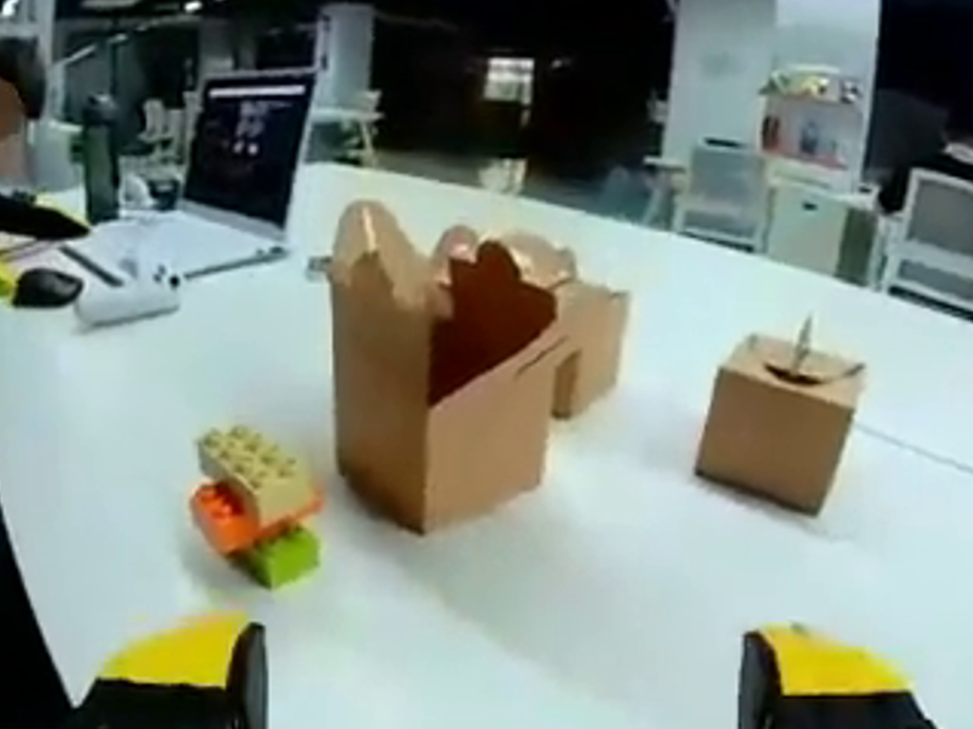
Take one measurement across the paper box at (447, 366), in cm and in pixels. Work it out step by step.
True span: about 13.0 cm
Endpoints: (333, 366), (559, 366)
Span in the image = 559 - 333 = 226 px
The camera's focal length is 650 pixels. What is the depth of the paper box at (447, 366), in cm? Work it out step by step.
Distance from the camera = focal length * true span / span in the image = 650 * 13.0 / 226 = 37.4 cm
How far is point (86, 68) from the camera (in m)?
4.64
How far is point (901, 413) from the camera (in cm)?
54.0
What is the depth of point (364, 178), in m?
1.63
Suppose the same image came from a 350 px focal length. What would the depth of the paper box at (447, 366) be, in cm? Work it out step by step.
Distance from the camera = focal length * true span / span in the image = 350 * 13.0 / 226 = 20.1 cm
